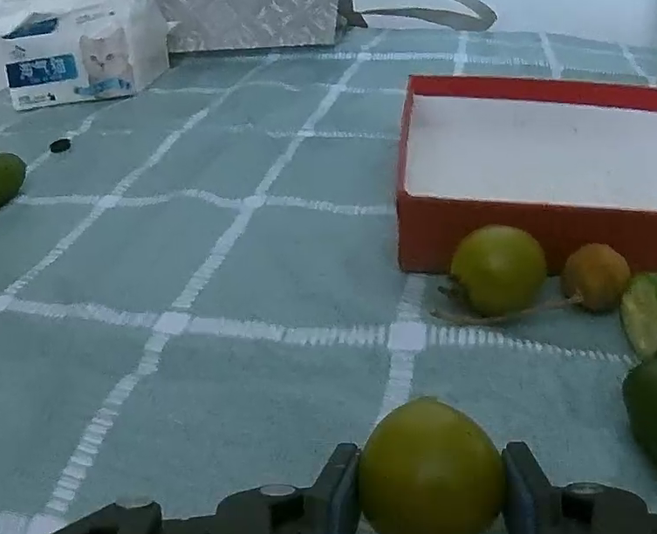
the surface at 135,290 further than 13 centimetres from cam
Answer:
yes
the surface at 63,272 further than 20 centimetres from cam
Answer:
yes
the surface at 81,428 further than 29 centimetres from cam
Answer:
no
